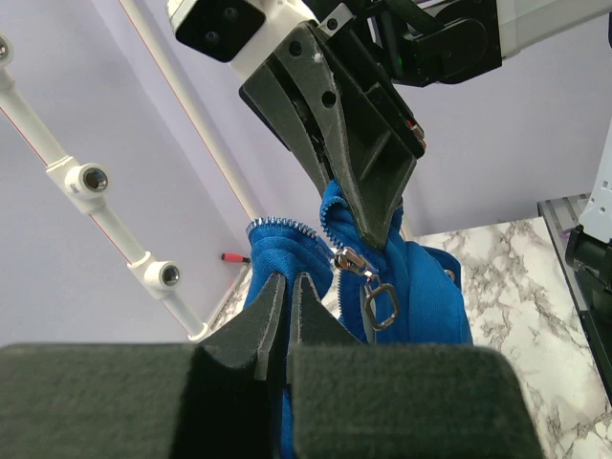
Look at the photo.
Prompt: How far is the small red-tipped pen located at (234, 258) to the metal slider located at (350, 259)?
Response: about 34.7 inches

Prompt: What is the direct line distance between the point at (452, 68) and the point at (382, 32)?
Response: about 2.3 inches

Prompt: Check whether the distance from the camera to the small red-tipped pen located at (234, 258) exceeds 20 inches. Return a boolean.
Response: true

Prompt: How far does the camera sit from the metal slider located at (350, 259)?
Response: about 6.7 inches

Prompt: How far does the point at (325, 265) lie from the point of view of this shot?
Response: about 6.4 inches

